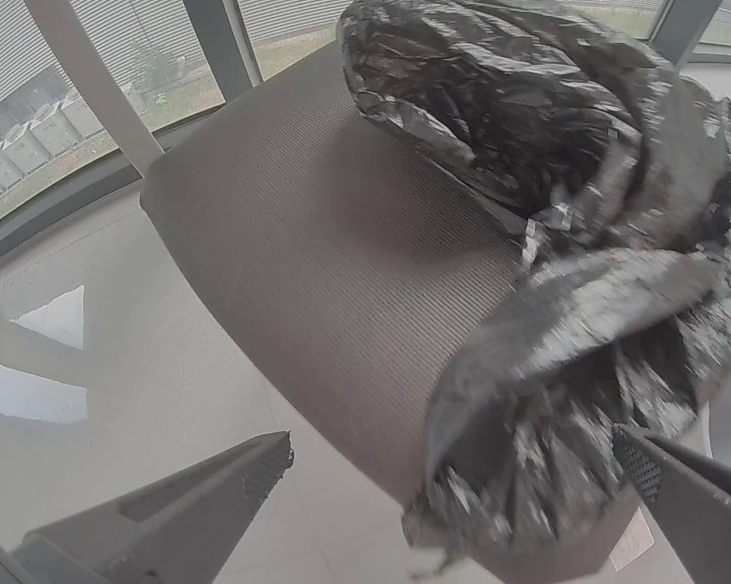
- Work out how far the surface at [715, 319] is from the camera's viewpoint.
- about 9.9 centimetres
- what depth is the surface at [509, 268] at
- about 15.8 centimetres
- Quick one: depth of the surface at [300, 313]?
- about 16.6 centimetres
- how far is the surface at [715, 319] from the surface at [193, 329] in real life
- about 74.3 centimetres
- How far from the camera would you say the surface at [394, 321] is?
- about 15.7 centimetres
